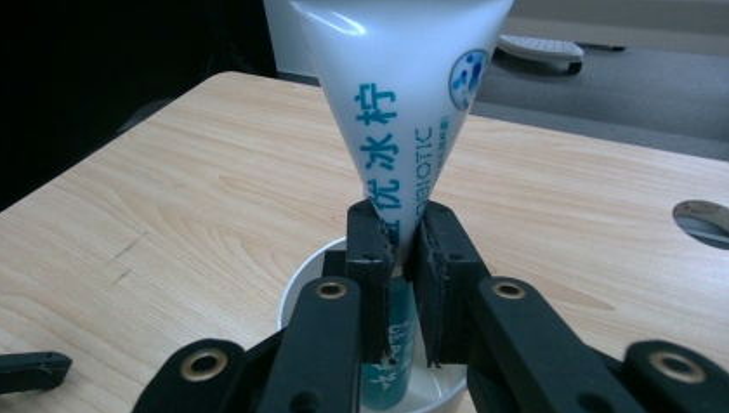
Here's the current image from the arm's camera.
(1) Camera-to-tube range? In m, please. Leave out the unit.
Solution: 0.07
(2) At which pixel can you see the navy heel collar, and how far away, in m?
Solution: no navy heel collar visible
